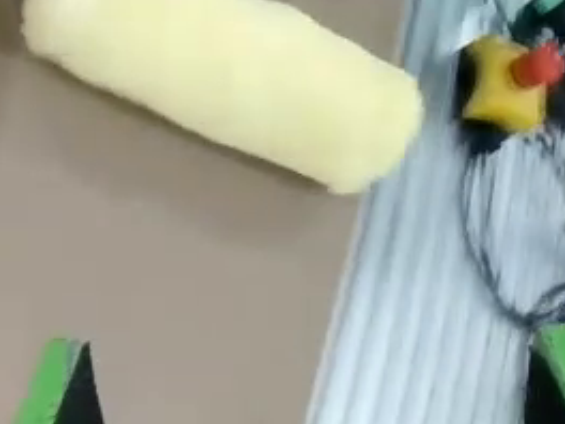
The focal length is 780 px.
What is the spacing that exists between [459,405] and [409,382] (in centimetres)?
6.7

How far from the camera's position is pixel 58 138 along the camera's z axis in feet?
1.227

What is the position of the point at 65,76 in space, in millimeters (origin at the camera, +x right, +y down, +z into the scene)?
(-111, -68, 380)

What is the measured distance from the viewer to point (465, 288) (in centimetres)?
72.3

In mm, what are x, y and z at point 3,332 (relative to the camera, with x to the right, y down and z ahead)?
(-130, 58, 345)

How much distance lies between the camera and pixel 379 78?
40.2 centimetres

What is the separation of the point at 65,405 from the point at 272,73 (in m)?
0.266

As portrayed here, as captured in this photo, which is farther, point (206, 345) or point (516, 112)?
point (516, 112)

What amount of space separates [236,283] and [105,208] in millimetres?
84

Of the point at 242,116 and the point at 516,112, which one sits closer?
the point at 242,116

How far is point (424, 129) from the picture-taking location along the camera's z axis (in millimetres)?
723

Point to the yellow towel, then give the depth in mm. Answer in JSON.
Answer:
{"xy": [215, 43], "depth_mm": 354}

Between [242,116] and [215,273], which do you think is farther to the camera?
[215,273]

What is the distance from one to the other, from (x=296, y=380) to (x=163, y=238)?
112mm

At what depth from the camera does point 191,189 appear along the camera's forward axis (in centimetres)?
41.2

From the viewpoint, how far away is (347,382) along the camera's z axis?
24.85 inches

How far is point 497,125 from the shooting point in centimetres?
74.4

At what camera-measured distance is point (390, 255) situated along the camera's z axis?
2.225 feet
